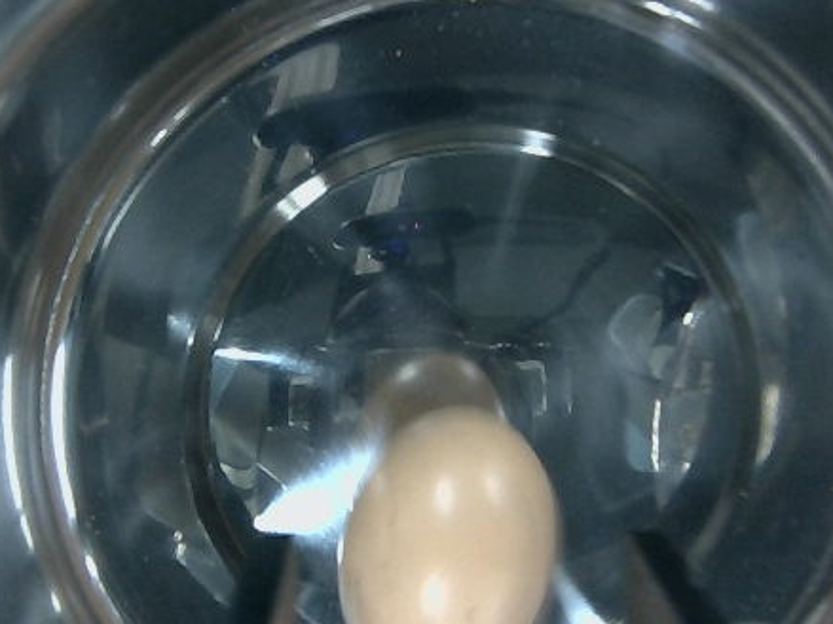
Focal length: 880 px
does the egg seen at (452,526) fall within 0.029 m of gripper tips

yes

